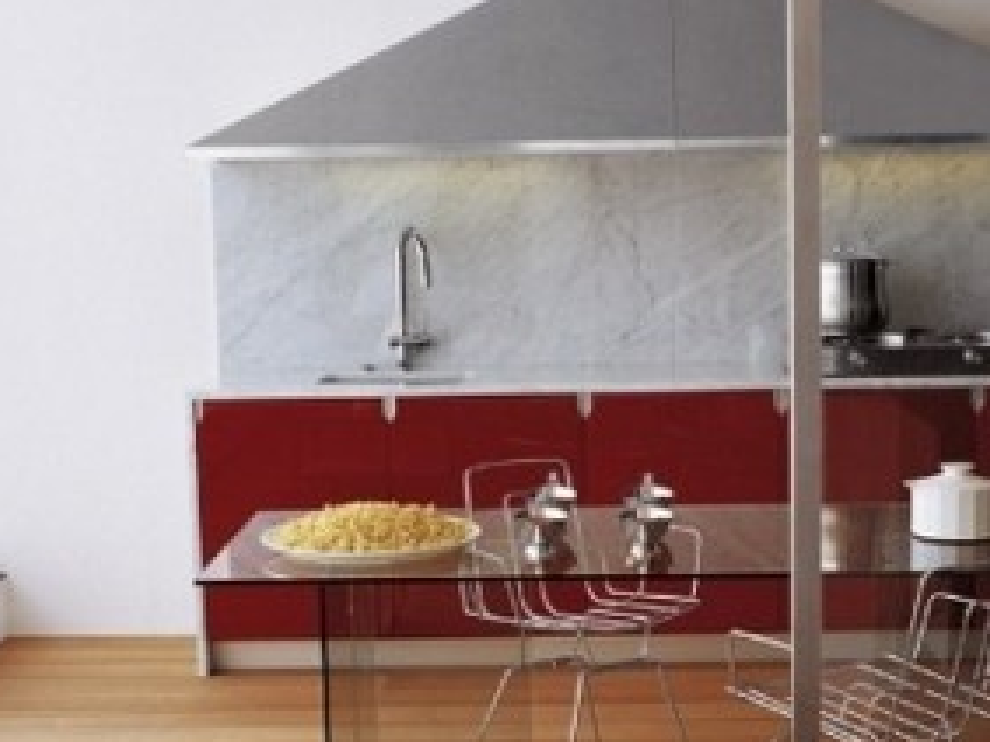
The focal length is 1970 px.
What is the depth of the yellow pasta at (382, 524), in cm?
257.0
